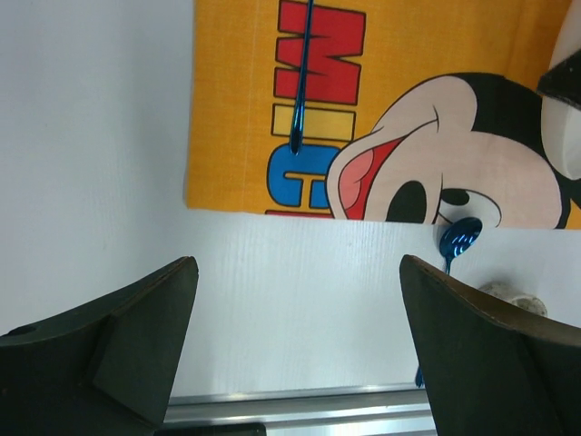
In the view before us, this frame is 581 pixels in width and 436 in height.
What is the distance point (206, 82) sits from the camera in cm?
28.8

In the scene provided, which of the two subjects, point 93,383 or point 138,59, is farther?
point 138,59

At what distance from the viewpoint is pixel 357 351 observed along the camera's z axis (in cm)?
38.3

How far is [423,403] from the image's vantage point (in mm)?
417

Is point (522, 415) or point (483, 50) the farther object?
point (483, 50)

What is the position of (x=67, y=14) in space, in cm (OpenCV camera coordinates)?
(-16.9, -15.2, 26.1)

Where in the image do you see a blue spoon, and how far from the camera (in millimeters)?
(460, 238), 346 millimeters

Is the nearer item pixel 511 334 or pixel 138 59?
pixel 511 334

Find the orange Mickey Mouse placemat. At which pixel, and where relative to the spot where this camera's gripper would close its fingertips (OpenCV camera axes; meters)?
(237,91), offset (-0.049, -0.125, 0.144)

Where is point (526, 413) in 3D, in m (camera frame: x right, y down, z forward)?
(0.045, 0.038, 0.069)

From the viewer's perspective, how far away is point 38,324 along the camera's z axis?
0.078 metres

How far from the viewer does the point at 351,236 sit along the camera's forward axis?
346mm

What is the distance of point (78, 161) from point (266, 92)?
0.165 m

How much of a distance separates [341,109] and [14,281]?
0.321 meters

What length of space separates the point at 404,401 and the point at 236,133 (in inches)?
13.94

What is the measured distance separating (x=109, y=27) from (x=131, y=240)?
17.0 cm

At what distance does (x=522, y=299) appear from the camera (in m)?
0.360

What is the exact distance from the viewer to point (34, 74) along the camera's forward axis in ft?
0.877

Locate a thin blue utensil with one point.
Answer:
(301, 74)

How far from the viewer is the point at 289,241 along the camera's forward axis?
0.336 meters
